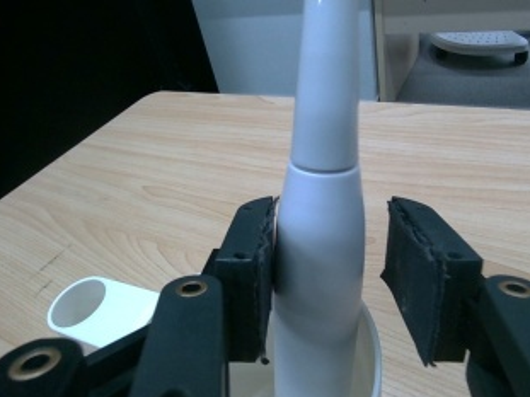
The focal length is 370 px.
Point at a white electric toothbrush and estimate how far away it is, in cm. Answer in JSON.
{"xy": [321, 222], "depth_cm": 8.2}
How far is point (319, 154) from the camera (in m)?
0.078
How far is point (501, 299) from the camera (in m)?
0.065
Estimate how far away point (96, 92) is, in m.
1.177
